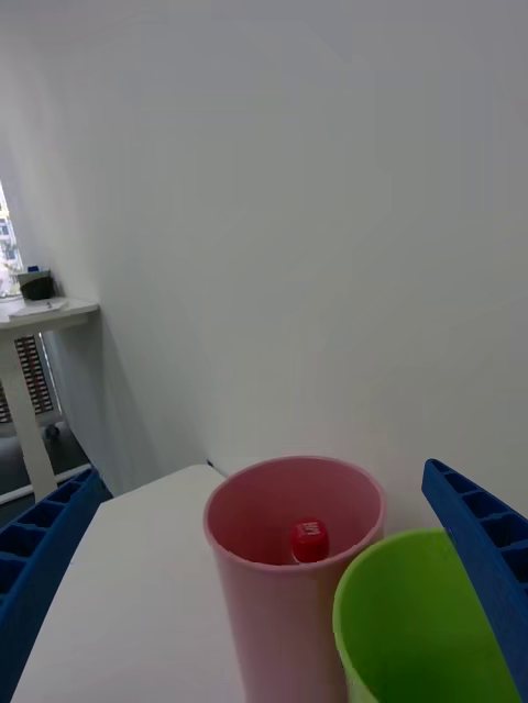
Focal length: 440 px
Between point x=28, y=148 and point x=218, y=521, what's the distance in inches? Tell me briefly.
Approximately 74.8 in.
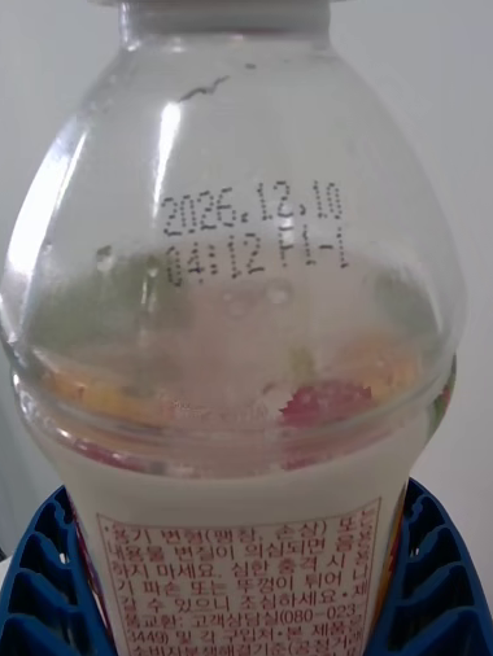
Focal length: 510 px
Between point x=475, y=110 and point x=444, y=40, what's the distance in inches? Tell me briefly.
Approximately 1.4 in.
